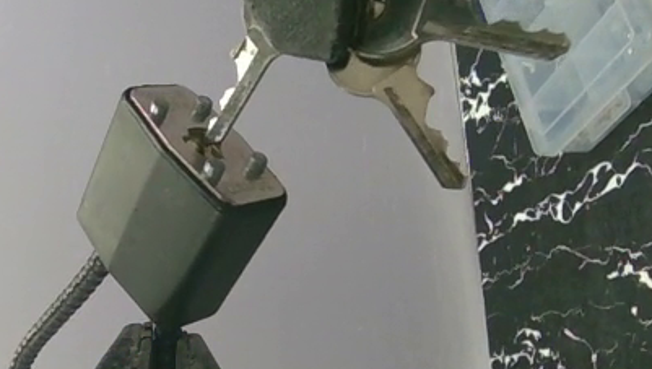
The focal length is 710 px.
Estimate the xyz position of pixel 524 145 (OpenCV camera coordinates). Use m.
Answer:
(0.175, -0.033, 0.698)

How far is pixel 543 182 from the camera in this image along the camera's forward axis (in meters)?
0.668

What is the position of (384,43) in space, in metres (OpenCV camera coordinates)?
(0.008, -0.021, 0.112)

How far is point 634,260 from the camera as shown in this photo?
56.5 cm

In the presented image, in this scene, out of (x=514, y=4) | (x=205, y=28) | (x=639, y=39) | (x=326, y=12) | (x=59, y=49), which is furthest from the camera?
(x=205, y=28)

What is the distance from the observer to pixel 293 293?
0.711 metres

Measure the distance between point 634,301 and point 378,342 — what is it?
0.811 ft

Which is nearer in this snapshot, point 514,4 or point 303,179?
point 514,4

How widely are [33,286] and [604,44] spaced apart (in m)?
0.510

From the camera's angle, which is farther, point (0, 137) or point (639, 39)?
point (0, 137)

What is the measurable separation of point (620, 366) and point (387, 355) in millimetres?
223

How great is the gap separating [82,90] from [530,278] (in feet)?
1.529

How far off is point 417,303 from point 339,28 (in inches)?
26.24

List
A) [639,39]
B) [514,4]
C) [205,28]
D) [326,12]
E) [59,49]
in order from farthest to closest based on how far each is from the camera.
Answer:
[205,28]
[59,49]
[514,4]
[639,39]
[326,12]

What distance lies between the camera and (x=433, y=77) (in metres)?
0.833

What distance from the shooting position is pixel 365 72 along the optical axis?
116 mm

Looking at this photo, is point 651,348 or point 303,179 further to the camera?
point 303,179

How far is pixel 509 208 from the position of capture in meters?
0.715

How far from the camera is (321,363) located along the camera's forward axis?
2.301 feet

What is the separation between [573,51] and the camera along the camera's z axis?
0.573 meters

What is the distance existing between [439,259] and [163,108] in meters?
0.675

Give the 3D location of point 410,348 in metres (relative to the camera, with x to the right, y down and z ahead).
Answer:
(0.084, 0.168, 0.737)

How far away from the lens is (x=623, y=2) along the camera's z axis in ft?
1.752
